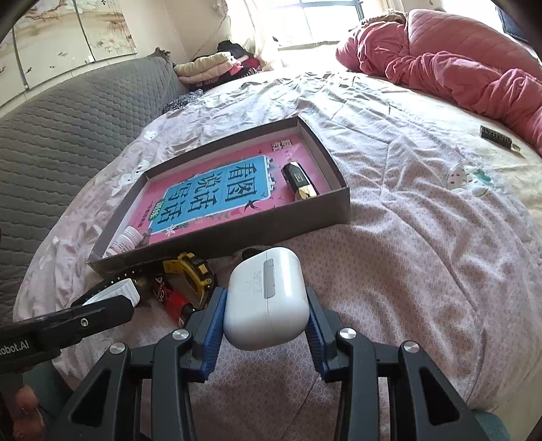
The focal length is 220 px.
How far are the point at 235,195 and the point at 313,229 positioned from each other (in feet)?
0.362

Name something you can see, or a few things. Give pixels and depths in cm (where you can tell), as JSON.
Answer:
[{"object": "dark comb-like bar", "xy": [498, 138]}, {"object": "white earbud case", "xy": [265, 296], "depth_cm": 9.4}, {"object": "yellow tape measure", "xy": [192, 275], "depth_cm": 16.3}, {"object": "red battery", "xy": [172, 300], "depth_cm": 16.3}]

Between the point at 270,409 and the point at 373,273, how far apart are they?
11.4 cm

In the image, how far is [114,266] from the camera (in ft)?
0.643

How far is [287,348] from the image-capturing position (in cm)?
12.3

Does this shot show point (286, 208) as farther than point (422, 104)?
No

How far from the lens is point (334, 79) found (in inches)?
24.76

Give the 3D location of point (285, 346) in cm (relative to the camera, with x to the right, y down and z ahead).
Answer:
(1.0, 8.1, 12.4)

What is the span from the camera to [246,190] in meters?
0.254

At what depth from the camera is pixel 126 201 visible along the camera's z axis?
0.305 metres

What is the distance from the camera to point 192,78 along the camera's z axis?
1.556 m

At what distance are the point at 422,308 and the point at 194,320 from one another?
5.20 inches

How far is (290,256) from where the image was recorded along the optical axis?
0.117 meters

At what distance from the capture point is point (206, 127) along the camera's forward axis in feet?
1.821

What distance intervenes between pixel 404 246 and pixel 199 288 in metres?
0.157

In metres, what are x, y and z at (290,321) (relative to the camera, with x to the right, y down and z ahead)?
(0.008, 0.042, 0.084)

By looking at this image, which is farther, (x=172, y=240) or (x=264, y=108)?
(x=264, y=108)

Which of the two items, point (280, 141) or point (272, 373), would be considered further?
point (280, 141)
